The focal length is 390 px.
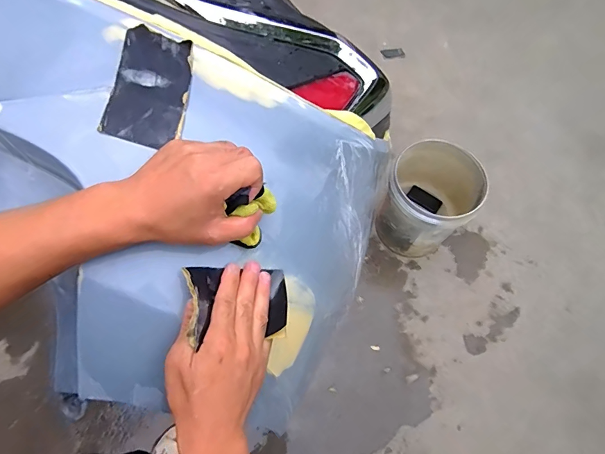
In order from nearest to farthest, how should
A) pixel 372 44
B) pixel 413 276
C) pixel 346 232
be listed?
pixel 346 232, pixel 413 276, pixel 372 44

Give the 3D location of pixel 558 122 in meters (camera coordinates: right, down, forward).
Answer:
(1.030, -0.420, 1.569)

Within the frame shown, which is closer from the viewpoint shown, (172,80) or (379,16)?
(172,80)

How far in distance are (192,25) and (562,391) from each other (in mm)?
1500

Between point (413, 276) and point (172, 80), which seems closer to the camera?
point (172, 80)

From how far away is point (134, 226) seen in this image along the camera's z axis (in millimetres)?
315

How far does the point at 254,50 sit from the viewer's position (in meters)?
0.435

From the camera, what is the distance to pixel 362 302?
137.8 centimetres

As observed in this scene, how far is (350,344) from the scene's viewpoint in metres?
1.293

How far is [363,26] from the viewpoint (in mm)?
2066

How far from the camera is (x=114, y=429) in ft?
3.830

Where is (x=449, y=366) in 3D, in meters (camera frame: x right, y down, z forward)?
(0.514, 0.487, 1.358)

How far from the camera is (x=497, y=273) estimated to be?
1457mm

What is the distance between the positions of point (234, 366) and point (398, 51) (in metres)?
1.972

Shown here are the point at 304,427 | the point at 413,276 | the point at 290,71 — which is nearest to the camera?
the point at 290,71

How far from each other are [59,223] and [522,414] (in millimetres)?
1400

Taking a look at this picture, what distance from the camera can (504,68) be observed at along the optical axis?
1746 millimetres

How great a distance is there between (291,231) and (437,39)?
1.820 metres

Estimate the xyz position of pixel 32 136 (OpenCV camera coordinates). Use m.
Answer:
(-0.247, -0.083, 0.357)

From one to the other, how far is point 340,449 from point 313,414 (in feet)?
0.414

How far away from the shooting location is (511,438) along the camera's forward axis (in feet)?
3.949

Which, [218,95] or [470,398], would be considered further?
[470,398]

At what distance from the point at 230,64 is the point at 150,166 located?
152 mm
